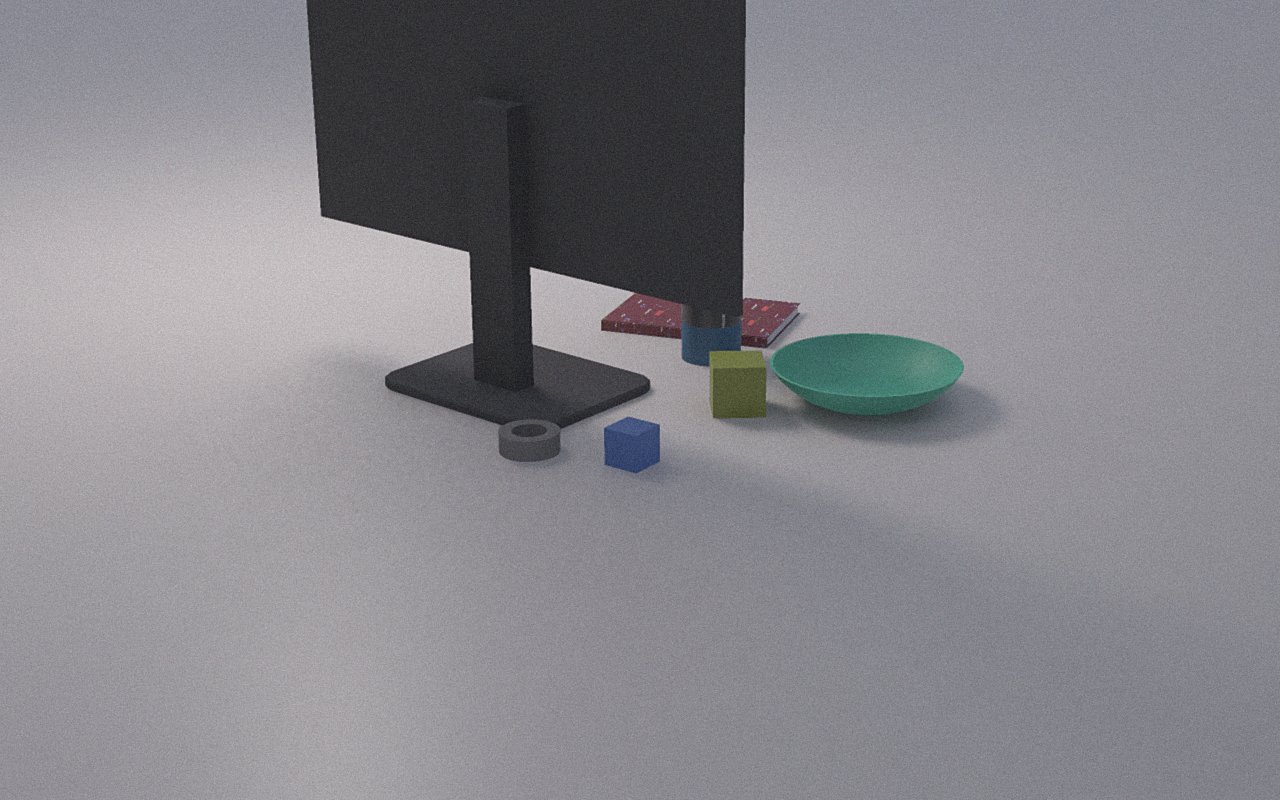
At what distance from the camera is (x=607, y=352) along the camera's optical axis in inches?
77.53

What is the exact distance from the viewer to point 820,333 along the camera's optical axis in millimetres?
2020

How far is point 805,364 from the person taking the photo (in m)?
1.875

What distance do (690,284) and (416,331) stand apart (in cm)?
44.8

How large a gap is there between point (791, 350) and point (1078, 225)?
68.8 cm

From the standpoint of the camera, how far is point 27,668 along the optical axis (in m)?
1.346

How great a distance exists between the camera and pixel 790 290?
2.164 m

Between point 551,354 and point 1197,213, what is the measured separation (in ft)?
3.180

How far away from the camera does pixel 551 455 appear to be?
170.1 cm

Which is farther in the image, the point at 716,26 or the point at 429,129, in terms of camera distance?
the point at 429,129

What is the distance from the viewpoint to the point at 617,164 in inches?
67.15

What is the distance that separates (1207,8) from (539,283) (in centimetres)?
228.2

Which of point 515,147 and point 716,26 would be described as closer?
point 716,26

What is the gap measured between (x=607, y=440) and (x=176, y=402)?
0.445 metres

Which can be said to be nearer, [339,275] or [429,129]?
[429,129]

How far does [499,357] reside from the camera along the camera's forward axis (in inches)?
72.19

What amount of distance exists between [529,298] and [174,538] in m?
0.431

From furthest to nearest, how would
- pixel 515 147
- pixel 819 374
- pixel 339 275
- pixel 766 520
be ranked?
pixel 339 275 → pixel 819 374 → pixel 515 147 → pixel 766 520

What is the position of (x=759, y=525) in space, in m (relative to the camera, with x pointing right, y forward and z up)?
(0.096, 1.563, -0.101)

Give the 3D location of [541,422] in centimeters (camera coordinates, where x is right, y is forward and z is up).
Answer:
(-8.8, 173.1, -2.0)

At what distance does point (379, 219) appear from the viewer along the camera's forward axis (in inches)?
76.09

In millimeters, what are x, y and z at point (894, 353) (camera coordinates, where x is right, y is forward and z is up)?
(247, 1891, 45)

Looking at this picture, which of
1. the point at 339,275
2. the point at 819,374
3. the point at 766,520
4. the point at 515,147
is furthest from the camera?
the point at 339,275
